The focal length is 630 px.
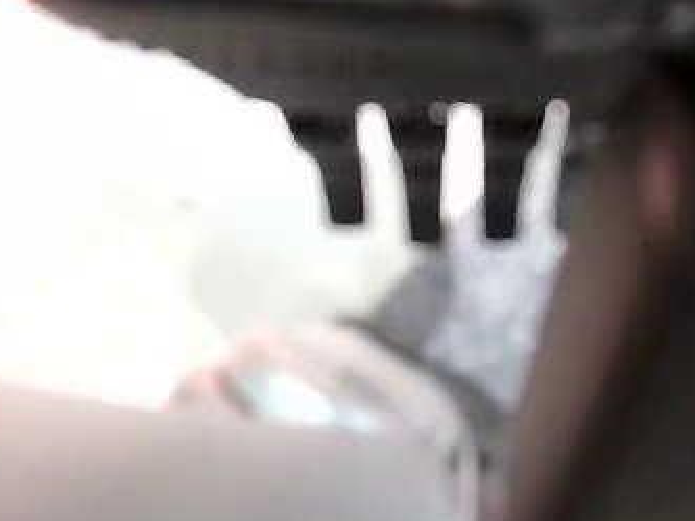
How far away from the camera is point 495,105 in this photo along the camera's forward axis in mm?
66

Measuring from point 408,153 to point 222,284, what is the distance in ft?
1.276

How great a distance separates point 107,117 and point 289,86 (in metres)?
0.543

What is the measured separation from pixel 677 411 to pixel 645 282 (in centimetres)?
1.4

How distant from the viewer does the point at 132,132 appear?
1.853ft

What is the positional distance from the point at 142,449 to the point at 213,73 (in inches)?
2.88

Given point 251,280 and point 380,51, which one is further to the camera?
point 251,280

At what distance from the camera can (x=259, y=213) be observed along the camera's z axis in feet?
1.756

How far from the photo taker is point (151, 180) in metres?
0.558

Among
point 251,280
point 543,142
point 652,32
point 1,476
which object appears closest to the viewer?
point 652,32

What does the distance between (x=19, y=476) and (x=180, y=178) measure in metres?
0.475

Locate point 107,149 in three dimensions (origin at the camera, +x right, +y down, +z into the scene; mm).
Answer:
(-190, -89, 568)

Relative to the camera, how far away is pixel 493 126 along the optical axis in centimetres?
12.4

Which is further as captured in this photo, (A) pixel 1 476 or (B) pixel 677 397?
(A) pixel 1 476

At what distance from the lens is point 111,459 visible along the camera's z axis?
4.33 inches

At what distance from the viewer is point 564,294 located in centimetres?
6.9

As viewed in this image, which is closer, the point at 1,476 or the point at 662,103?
the point at 662,103

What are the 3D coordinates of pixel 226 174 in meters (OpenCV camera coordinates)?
(-0.095, -0.069, 0.545)

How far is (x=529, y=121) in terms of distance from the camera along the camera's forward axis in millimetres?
120

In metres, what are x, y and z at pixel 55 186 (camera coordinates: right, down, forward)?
(-0.232, -0.058, 0.574)

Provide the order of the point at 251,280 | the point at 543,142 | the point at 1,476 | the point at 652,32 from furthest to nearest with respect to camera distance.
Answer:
the point at 251,280 > the point at 543,142 > the point at 1,476 > the point at 652,32

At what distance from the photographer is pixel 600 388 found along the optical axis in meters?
0.059

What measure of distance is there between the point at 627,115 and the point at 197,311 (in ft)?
1.653
